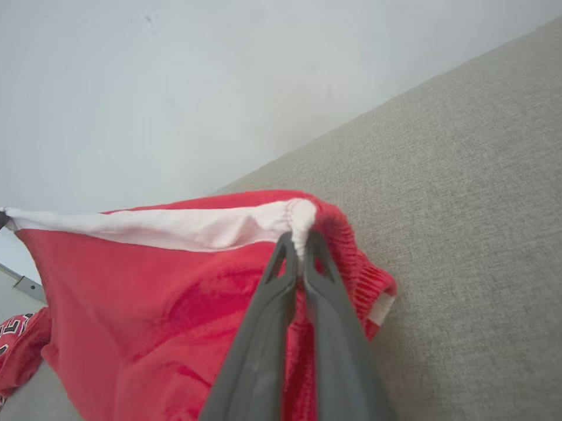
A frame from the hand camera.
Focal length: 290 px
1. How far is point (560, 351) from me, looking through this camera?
81 mm
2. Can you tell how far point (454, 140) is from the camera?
187 mm
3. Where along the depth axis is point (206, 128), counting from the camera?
592 mm
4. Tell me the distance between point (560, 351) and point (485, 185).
90 mm
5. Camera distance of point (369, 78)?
466 mm
